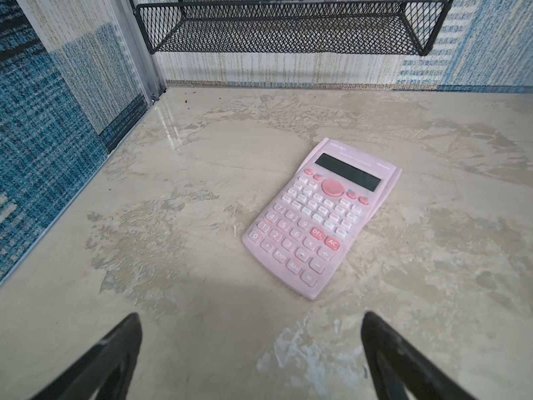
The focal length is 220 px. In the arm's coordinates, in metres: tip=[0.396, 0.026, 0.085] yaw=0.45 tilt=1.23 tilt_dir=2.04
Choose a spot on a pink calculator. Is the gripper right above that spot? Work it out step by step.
Pink calculator: pixel (303, 232)
Going straight down, the gripper lands at: (257, 353)
Offset right in the image ~ 0.041 m
Offset up in the image ~ 0.077 m
Image right, in the arm's axes = (cos(yaw), sin(yaw)) = (cos(0.45), sin(0.45)) = (0.900, 0.435)
Image up, in the arm's axes = (-sin(yaw), cos(yaw)) = (-0.435, 0.900)
Move = offset right * image right + offset up * image up = 0.041 * (0.900, 0.435) + 0.077 * (-0.435, 0.900) = (0.003, 0.087) m
Goal = tip + move = (0.396, 0.026) + (0.003, 0.087) = (0.399, 0.113) m
Length of the move = sqrt(0.003**2 + 0.087**2) = 0.087 m
Lined up (within 0.02 m)? 0.087 >= 0.02, so no
